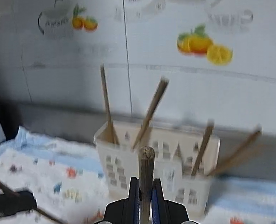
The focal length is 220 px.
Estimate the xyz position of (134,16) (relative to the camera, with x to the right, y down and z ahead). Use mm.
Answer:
(-8, -179, 386)

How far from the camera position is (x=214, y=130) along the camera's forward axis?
0.413 metres

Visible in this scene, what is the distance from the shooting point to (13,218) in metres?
0.361

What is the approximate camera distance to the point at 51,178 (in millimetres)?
471

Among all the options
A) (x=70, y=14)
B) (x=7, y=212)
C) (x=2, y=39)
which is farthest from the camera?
(x=2, y=39)

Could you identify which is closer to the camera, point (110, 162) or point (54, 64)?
point (110, 162)

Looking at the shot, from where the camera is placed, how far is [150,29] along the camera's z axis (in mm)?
386

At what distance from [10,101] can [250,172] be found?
70.3 centimetres

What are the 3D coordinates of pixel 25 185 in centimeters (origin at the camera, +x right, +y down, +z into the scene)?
(-26.4, 16.8, 44.8)

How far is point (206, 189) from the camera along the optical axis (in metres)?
0.314

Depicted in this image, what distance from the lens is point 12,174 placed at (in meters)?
0.484

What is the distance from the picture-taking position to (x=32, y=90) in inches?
22.92

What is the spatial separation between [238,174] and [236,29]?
11.43 inches

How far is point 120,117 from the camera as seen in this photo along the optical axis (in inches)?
18.77

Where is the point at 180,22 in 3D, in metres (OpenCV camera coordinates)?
(0.072, -0.157, 0.360)

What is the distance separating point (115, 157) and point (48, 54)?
0.326 meters

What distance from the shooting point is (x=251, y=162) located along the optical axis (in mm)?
393

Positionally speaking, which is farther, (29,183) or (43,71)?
(43,71)

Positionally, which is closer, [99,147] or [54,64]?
[99,147]

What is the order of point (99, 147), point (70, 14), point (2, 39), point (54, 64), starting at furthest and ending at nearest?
point (2, 39)
point (54, 64)
point (70, 14)
point (99, 147)

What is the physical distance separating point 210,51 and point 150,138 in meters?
0.185

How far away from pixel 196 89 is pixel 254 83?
11.1 centimetres

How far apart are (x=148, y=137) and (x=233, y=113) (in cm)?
17.0
